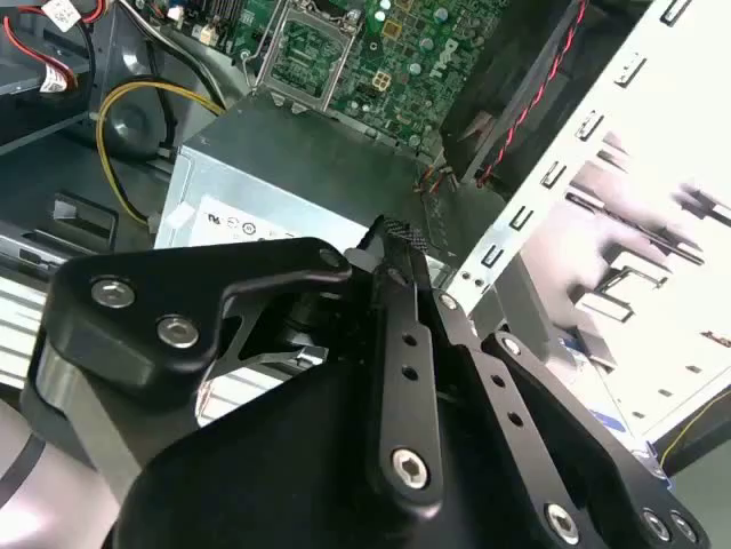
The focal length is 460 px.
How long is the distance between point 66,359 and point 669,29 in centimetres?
19.8

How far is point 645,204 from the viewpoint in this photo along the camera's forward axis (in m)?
0.363

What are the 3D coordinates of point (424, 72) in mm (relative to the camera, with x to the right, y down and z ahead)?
(42, -136, 308)

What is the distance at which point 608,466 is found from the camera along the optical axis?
0.285 ft

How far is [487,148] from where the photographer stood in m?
0.192

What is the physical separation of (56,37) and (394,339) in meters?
0.301

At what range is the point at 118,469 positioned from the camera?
64 millimetres

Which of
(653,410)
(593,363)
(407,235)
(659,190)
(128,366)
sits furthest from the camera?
(653,410)

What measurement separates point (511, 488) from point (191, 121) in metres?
0.347

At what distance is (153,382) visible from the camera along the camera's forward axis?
0.218 feet

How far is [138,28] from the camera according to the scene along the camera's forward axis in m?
0.295

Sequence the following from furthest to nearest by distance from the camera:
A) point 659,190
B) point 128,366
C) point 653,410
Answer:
1. point 653,410
2. point 659,190
3. point 128,366

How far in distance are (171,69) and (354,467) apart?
1.105ft

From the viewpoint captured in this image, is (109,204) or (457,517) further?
(109,204)

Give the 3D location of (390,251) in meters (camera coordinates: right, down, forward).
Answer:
(0.008, -0.007, 0.143)

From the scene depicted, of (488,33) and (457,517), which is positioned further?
(488,33)

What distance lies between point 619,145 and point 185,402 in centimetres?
36.0

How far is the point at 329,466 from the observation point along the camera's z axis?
6.7 cm

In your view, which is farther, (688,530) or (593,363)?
(593,363)

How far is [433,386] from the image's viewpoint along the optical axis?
84 mm

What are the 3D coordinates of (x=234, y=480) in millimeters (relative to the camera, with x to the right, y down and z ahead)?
(-17, 27, 59)

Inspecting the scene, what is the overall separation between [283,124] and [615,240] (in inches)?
11.39

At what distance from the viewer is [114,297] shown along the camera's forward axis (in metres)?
0.072
